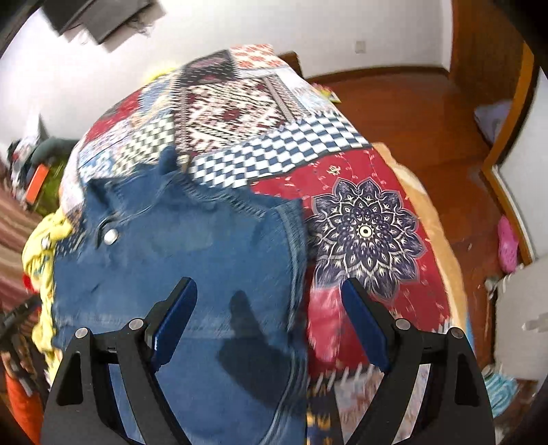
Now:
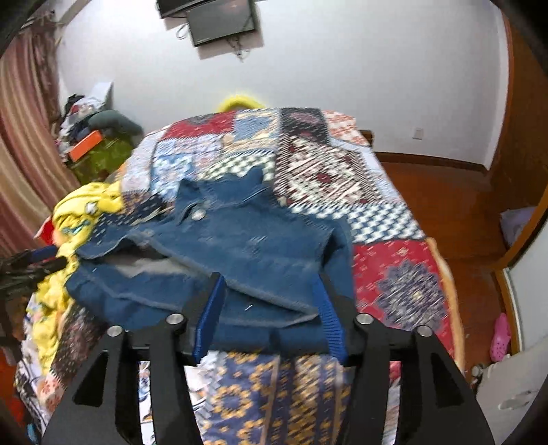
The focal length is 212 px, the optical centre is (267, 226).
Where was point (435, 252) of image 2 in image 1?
[388, 160]
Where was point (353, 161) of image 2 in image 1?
[267, 86]
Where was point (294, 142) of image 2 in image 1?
[194, 91]
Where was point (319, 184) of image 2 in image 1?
[226, 122]
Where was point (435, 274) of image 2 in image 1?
[393, 190]
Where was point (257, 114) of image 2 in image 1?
[163, 79]
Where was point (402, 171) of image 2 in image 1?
[353, 87]
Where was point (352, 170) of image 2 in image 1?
[265, 95]
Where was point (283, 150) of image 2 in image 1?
[182, 104]
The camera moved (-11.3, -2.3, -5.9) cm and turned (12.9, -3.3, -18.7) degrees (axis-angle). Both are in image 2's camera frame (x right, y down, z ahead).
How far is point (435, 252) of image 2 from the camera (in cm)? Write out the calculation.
In image 1: (388, 160)
Lens distortion: too large to triangulate
Estimated depth ≈ 26.7 cm
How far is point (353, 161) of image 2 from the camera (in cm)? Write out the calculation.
In image 1: (267, 86)
Lens distortion: too large to triangulate
Estimated depth ≈ 48.5 cm
